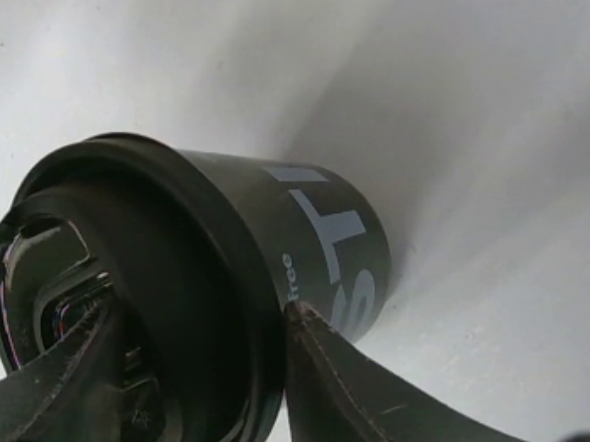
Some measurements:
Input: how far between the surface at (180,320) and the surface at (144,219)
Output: 2.5 centimeters
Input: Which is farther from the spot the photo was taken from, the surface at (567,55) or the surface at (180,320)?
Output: The surface at (567,55)
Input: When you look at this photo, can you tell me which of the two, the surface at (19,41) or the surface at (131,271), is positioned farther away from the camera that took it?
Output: The surface at (19,41)
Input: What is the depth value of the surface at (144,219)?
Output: 14.6 centimeters
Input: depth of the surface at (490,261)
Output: 21.3 centimeters
